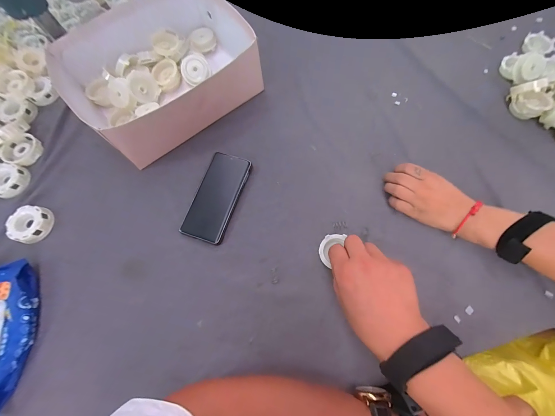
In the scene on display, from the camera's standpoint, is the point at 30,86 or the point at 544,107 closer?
the point at 544,107

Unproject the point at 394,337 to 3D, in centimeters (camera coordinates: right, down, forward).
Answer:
(11.8, 13.1, 24.2)

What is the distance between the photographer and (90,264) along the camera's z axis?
386mm

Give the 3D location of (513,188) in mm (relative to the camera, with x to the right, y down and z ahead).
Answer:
(388, -32, 393)

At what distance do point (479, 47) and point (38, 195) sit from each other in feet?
3.03

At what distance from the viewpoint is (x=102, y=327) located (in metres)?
0.35

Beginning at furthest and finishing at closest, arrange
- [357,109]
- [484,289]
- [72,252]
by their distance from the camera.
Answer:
[357,109] > [72,252] > [484,289]

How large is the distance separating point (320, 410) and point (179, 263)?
0.902 ft

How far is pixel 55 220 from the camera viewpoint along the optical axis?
417 millimetres

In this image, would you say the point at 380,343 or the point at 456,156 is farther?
the point at 456,156

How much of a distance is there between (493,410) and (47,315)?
21.66 inches

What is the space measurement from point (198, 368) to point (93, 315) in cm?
18.0

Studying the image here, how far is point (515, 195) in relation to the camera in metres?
0.39

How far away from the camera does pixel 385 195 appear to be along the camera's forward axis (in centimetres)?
40.1

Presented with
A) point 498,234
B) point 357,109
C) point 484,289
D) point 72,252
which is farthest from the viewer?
point 357,109

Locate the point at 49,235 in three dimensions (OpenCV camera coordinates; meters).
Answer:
(-0.387, 0.047, 0.408)

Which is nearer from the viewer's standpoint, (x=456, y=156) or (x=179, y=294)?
(x=179, y=294)

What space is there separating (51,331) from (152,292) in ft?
0.49

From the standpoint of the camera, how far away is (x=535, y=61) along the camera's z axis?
0.45 meters

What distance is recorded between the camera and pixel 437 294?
0.35 metres

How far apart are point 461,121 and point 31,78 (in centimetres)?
87.0

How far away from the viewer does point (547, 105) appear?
1.385ft

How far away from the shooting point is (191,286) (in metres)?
0.38
